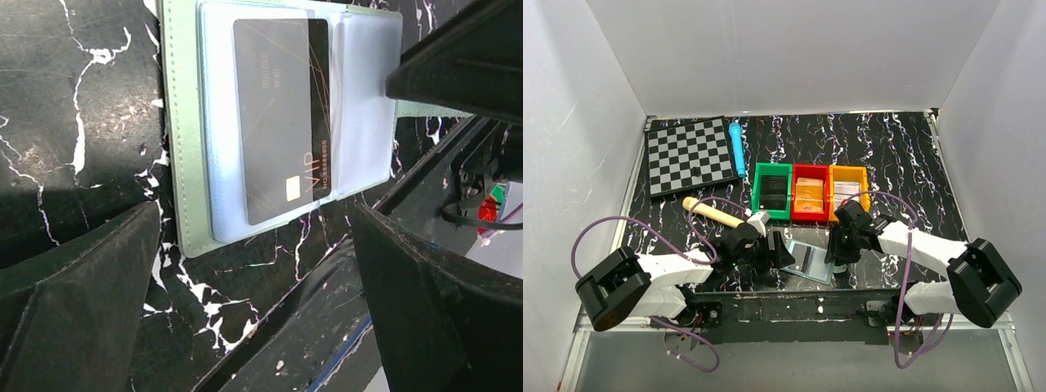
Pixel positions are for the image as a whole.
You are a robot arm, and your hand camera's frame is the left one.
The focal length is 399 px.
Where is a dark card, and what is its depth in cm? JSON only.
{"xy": [282, 122], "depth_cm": 17.5}
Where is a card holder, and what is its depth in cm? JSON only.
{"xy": [361, 113], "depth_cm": 21.6}
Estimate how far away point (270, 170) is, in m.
0.175
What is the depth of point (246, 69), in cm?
15.8
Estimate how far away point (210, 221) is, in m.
0.162
